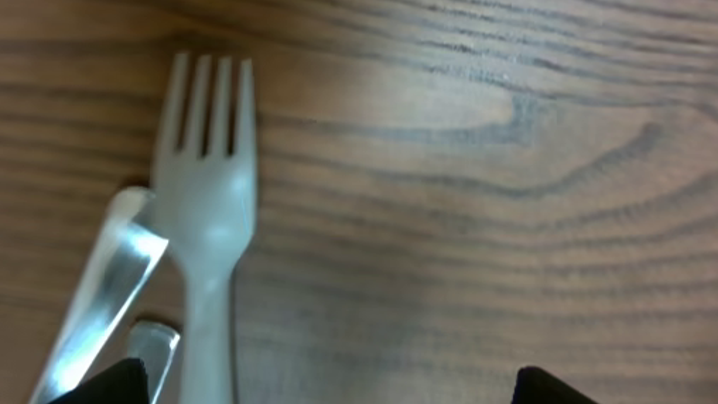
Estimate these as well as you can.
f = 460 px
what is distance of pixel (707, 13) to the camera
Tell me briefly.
Maybe 0.117 m.
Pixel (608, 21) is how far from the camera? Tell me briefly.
0.116 m or so.
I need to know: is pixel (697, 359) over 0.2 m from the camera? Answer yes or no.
no
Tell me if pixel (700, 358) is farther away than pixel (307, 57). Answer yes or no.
yes
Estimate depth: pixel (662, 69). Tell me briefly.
0.120 m, roughly.
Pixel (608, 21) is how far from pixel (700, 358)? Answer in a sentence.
I'd say 0.107 m.
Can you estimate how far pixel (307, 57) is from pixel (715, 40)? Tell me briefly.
Approximately 0.101 m.
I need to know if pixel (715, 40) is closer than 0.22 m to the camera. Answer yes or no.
yes
